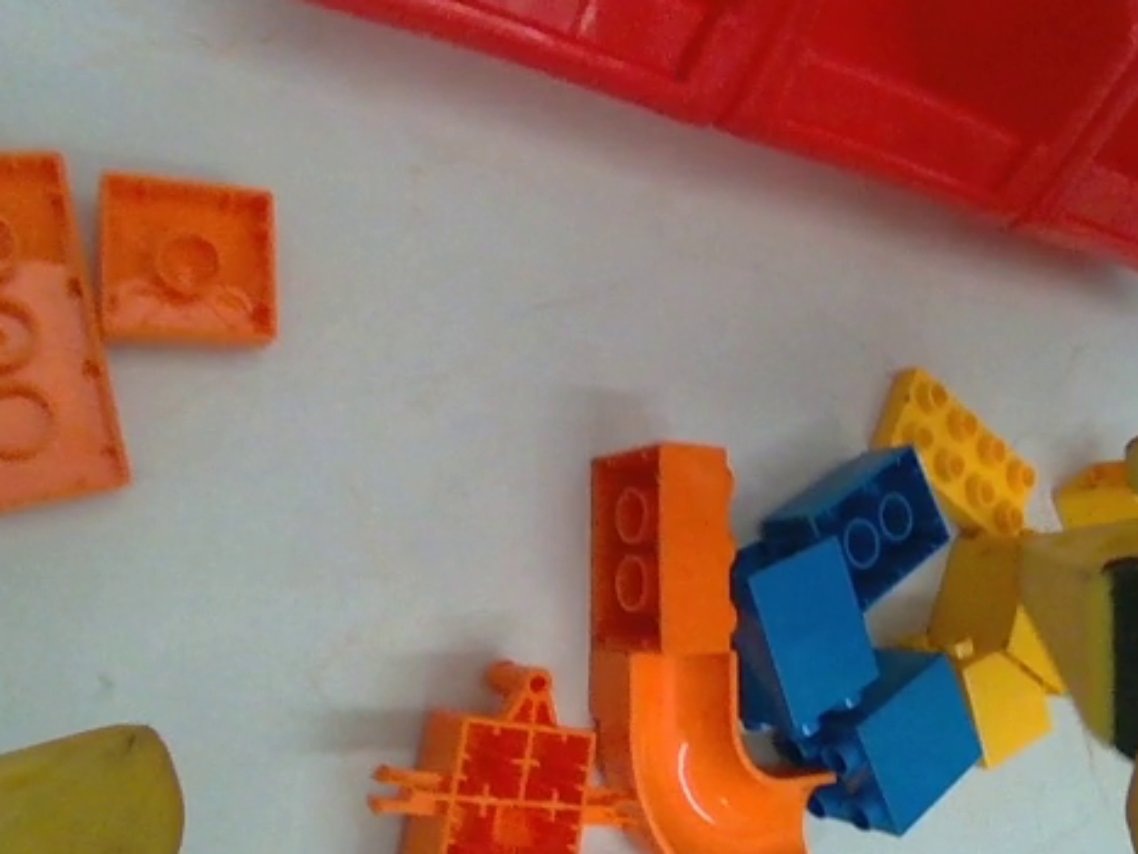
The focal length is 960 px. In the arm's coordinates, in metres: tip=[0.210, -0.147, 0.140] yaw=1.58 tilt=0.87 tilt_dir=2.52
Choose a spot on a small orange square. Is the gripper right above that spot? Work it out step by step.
Small orange square: at (183, 246)
Going straight down, the gripper lands at: (300, 700)
Offset right in the picture ≈ -0.032 m
Offset up in the picture ≈ 0.088 m
Picture right, in the arm's axes = (cos(yaw), sin(yaw)) = (cos(1.58), sin(1.58)) = (-0.009, 1.000)
Picture up, in the arm's axes = (-sin(yaw), cos(yaw)) = (-1.000, -0.009)
Move = offset right · picture right + offset up · picture up = -0.032 · (-0.009, 1.000) + 0.088 · (-1.000, -0.009) = (-0.088, -0.033) m
New position = tip + move = (0.210, -0.147) + (-0.088, -0.033) = (0.122, -0.180) m
Length of the move = √((-0.088)² + (-0.033)²) = 0.094 m
Lined up (within 0.02 m)? 0.094 ≥ 0.02, so no
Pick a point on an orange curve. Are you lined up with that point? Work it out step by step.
Orange curve: at (723, 821)
Going straight down, the gripper lands at: (300, 700)
Offset right in the picture ≈ 0.101 m
Offset up in the picture ≈ -0.033 m
Picture right, in the arm's axes = (cos(yaw), sin(yaw)) = (cos(1.58), sin(1.58)) = (-0.009, 1.000)
Picture up, in the arm's axes = (-sin(yaw), cos(yaw)) = (-1.000, -0.009)
Move = offset right · picture right + offset up · picture up = 0.101 · (-0.009, 1.000) + (-0.033) · (-1.000, -0.009) = (0.032, 0.101) m
New position = tip + move = (0.210, -0.147) + (0.032, 0.101) = (0.242, -0.046) m
Length of the move = √(0.032² + 0.101²) = 0.106 m
Lined up (within 0.02 m)? 0.106 ≥ 0.02, so no
